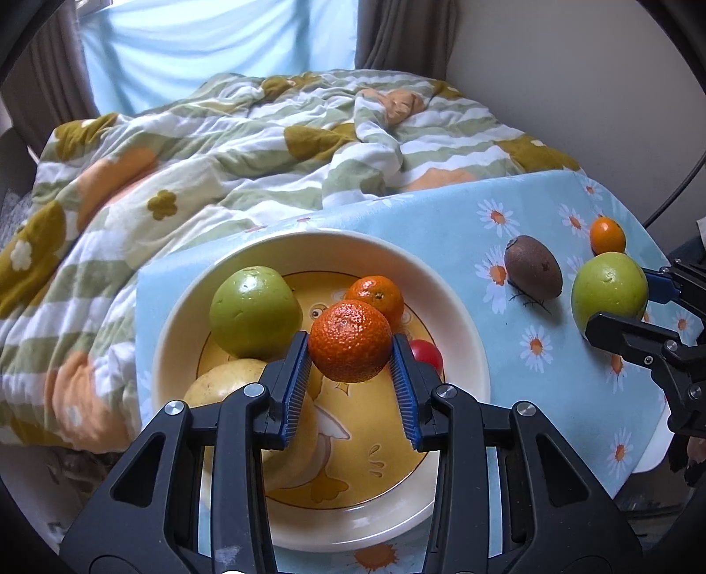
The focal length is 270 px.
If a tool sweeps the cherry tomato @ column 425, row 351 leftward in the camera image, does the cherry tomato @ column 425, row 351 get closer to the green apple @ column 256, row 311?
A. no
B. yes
B.

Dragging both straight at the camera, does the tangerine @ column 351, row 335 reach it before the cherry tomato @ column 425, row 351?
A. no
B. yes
B.

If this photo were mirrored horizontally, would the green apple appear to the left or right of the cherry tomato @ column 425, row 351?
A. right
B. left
A.

